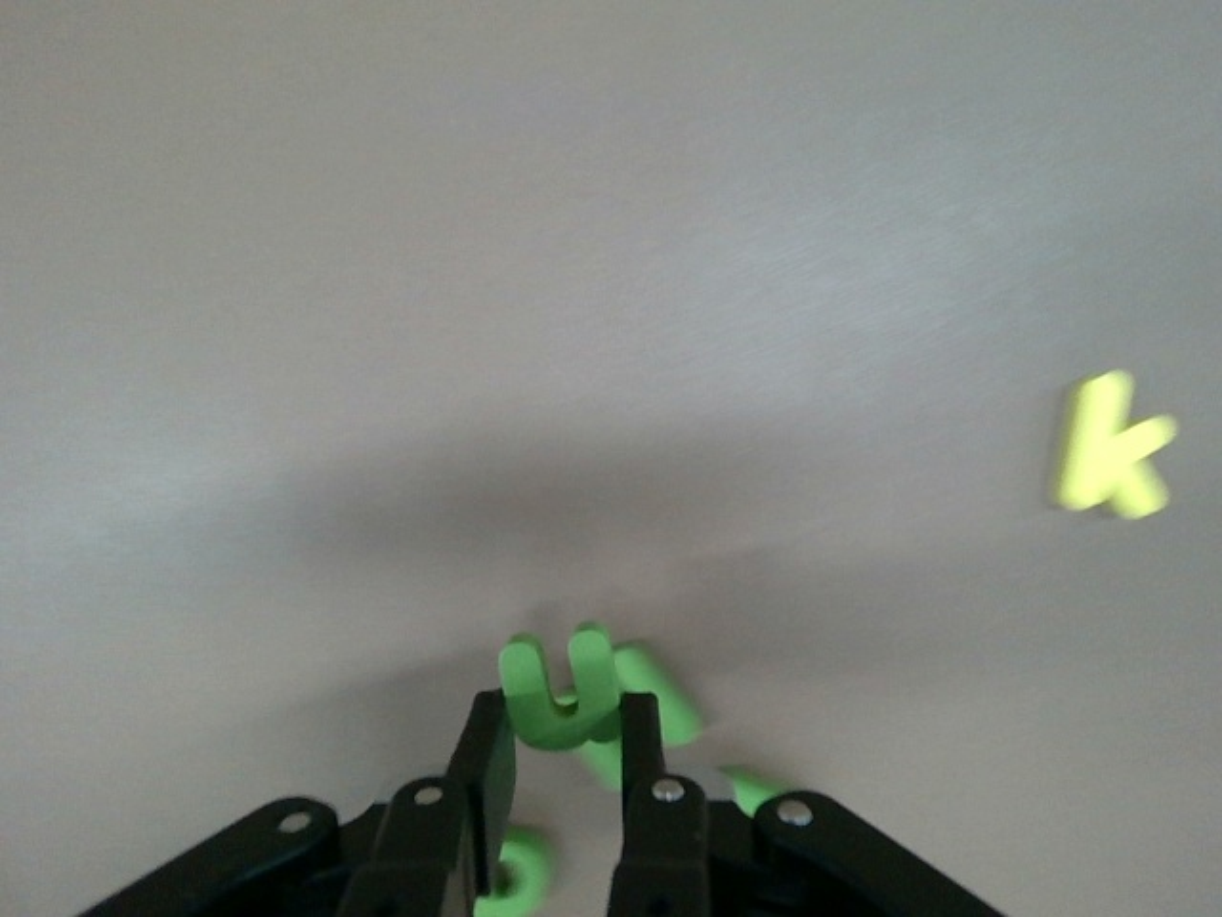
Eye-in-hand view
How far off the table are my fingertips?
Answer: The tips are 0.043 metres up.
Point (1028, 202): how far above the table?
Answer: Its height is 0.000 metres.
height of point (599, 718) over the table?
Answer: Its height is 0.059 metres.
